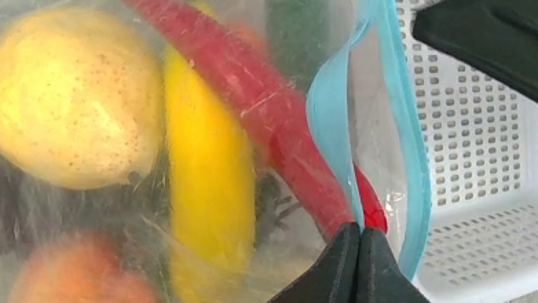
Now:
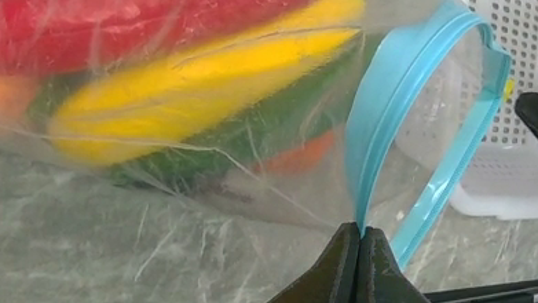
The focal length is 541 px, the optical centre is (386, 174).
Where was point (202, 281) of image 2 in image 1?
out of view
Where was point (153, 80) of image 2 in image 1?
out of view
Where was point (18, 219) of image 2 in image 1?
out of view
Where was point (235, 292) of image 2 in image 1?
out of view
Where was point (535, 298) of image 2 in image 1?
out of view
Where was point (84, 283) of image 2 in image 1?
out of view
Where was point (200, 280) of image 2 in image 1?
out of view
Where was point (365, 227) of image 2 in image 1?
on the gripper
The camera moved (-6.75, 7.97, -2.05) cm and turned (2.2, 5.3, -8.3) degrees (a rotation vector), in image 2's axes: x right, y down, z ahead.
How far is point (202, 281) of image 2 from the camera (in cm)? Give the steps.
Match in image 1: out of view, so can't triangulate
Depth by eye ≈ 36.7 cm
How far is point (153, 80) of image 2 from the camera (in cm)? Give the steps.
Match in image 1: out of view, so can't triangulate
Depth by eye ≈ 19.7 cm
